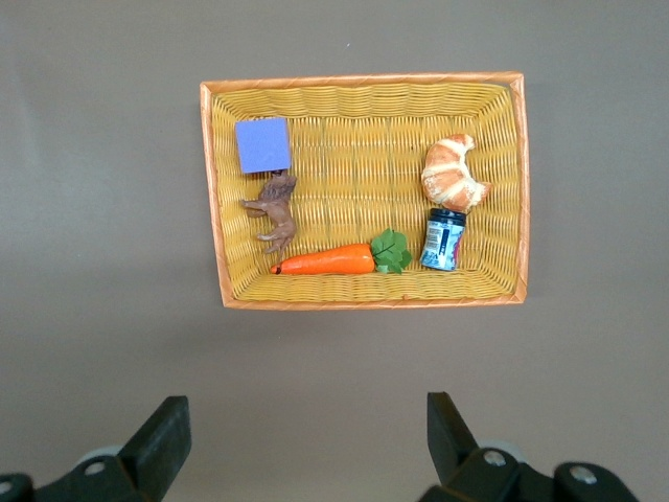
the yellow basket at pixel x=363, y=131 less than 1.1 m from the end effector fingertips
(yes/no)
yes

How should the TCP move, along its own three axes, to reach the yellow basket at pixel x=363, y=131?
0.050 m right; 0.178 m up; 0.404 m forward

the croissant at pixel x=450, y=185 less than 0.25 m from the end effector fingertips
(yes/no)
no

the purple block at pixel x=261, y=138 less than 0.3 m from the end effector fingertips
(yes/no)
no

